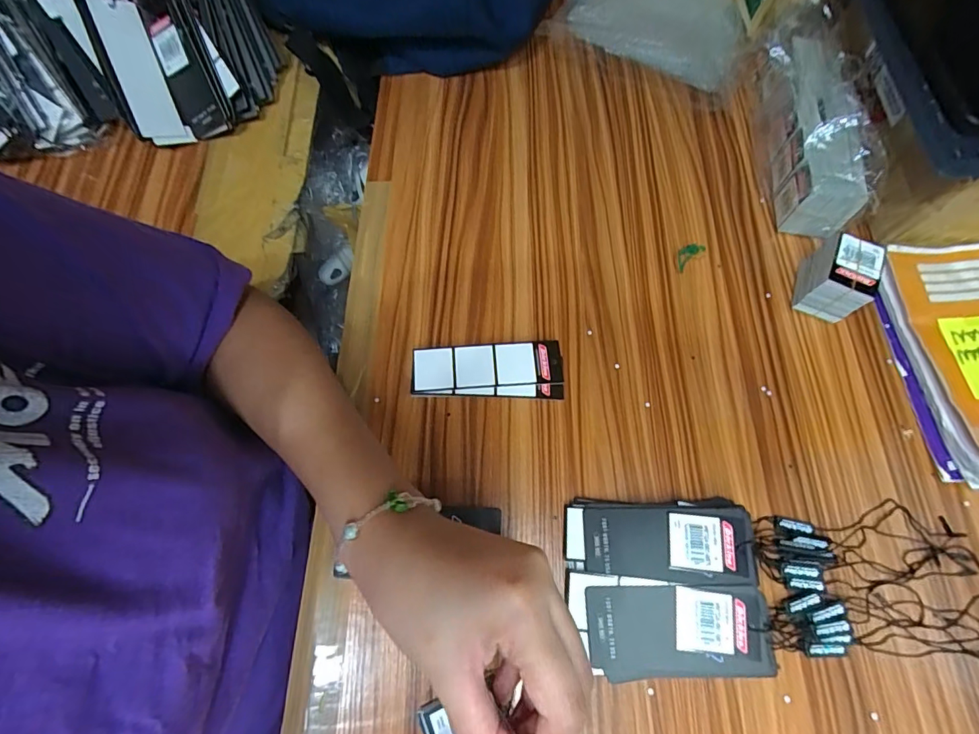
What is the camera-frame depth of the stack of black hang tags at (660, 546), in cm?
32.2
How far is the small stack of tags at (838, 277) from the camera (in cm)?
38.7
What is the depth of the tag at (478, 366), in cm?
37.0
